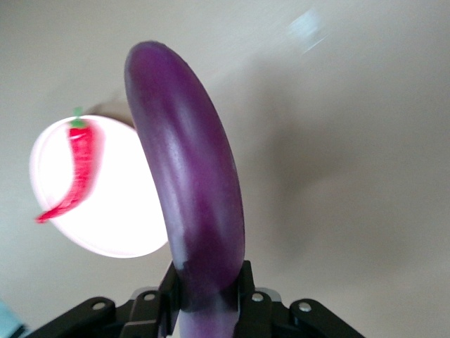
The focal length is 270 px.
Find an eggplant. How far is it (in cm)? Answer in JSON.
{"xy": [181, 135], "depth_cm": 10.8}
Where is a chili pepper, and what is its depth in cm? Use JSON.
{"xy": [80, 134], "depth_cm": 30.8}
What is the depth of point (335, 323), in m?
0.10
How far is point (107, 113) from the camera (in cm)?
32.9
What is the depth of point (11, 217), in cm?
43.0
